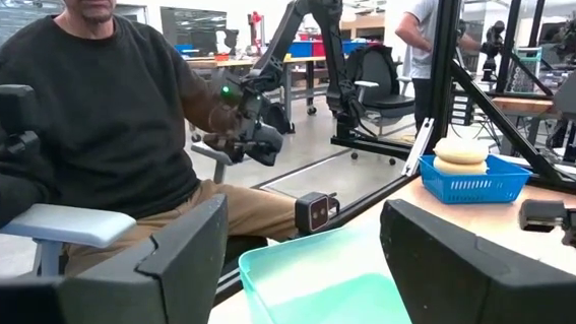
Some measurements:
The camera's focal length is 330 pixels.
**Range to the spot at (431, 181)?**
Approx. 59.9 cm

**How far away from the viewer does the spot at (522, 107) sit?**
Approx. 157.2 cm

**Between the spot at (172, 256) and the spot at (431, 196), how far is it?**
Approx. 59.8 cm

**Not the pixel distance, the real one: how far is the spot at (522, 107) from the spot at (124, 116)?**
Approx. 171.2 cm

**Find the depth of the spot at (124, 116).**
Approx. 62.3 cm

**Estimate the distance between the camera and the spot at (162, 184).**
Approx. 69.3 cm

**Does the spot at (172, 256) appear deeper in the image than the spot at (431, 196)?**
No

